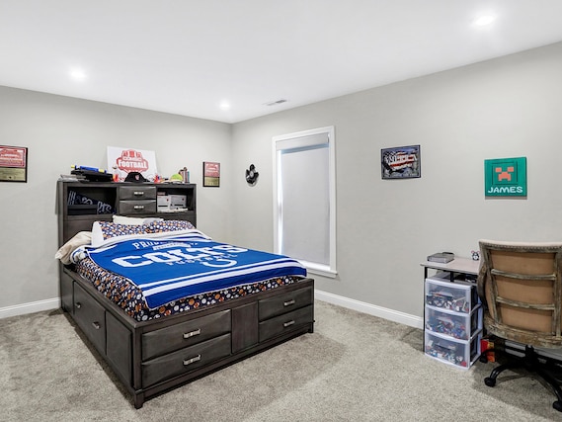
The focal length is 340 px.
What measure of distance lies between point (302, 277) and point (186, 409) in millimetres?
1501

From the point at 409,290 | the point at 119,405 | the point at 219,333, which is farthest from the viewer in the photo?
the point at 409,290

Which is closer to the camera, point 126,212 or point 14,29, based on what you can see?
point 14,29

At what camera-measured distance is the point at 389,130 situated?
3.61m

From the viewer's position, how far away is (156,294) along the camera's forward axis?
7.13 feet

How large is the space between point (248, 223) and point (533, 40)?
12.9ft

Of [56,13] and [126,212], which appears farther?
[126,212]

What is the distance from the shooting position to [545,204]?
8.82ft

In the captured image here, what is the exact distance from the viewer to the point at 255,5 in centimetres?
211

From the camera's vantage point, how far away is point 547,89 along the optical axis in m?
2.67

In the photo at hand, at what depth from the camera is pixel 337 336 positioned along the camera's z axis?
10.5 feet

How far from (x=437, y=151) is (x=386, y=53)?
3.46 feet

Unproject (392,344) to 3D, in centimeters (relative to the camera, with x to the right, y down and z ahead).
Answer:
(99, 119, 303)

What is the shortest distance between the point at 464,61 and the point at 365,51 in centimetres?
93

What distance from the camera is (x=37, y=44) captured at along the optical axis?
8.58 ft

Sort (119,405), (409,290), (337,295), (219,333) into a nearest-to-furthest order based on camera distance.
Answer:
(119,405) → (219,333) → (409,290) → (337,295)

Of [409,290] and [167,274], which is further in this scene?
[409,290]

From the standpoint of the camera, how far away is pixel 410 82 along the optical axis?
3434 millimetres

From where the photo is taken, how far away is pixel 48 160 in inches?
152

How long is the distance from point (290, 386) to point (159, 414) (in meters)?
0.86

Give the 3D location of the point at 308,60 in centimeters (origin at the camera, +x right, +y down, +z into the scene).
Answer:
(24, -133, 300)

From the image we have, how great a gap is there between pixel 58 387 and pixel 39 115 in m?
2.99

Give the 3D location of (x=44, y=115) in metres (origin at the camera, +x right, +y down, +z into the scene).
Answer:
(-2.69, -1.09, 3.83)
